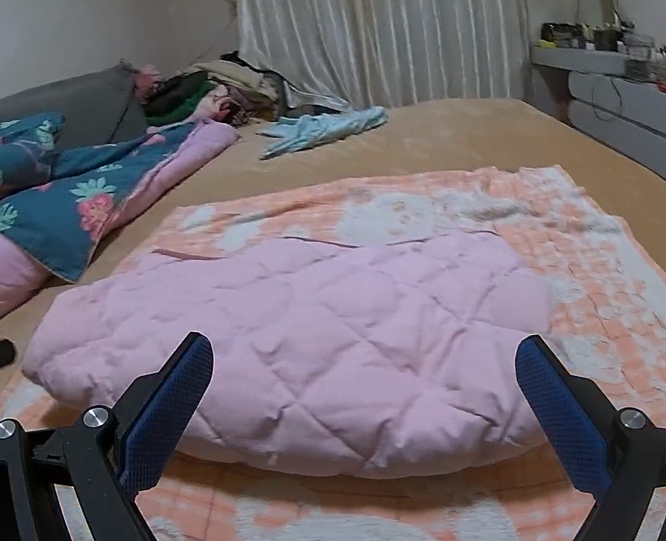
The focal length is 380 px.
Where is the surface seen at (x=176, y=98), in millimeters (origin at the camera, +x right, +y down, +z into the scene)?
(-986, -1026, 1982)

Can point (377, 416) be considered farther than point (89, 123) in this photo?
No

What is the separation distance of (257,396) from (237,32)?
310.0 centimetres

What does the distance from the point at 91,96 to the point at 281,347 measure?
215.2 centimetres

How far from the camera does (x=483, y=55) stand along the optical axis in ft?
7.74

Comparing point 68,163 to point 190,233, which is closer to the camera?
point 190,233

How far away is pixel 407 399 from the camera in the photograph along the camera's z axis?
0.26 metres

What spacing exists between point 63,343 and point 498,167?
90.2 cm

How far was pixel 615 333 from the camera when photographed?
329mm

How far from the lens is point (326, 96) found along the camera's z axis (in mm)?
2645

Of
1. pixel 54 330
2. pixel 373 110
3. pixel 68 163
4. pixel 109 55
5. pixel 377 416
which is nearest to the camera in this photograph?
pixel 377 416

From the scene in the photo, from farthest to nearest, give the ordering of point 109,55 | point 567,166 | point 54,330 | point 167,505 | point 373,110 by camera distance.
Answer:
point 109,55 > point 373,110 > point 567,166 > point 54,330 > point 167,505

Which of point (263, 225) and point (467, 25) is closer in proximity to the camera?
point (263, 225)

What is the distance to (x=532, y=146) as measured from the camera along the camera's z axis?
35.35 inches

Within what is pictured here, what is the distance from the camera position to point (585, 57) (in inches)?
62.25

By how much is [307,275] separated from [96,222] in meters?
0.75

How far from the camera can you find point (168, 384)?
0.300 ft

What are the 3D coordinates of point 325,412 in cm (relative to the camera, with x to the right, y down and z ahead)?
(-0.7, 10.2, 25.6)

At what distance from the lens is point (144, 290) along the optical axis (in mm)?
433

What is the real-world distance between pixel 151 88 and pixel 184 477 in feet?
7.86

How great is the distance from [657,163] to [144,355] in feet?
6.09

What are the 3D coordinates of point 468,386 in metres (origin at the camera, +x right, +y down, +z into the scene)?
(0.093, 0.084, 0.242)

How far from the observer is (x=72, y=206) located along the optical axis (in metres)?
0.80
